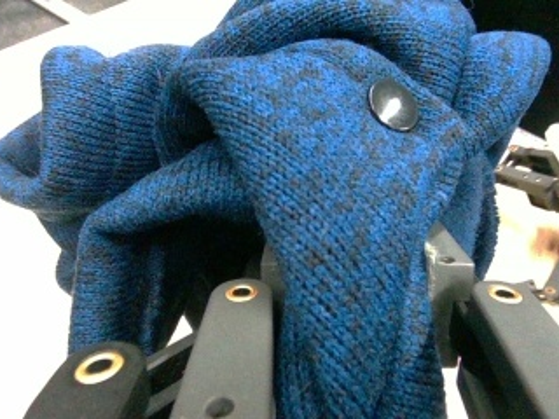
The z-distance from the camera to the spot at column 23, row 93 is 0.359 metres.
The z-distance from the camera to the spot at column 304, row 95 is 0.069 metres.
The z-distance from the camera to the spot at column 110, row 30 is 0.428 metres.
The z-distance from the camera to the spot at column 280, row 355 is 0.067 metres.
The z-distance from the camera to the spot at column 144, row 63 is 0.100 metres.
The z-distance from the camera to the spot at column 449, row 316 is 0.075 metres.
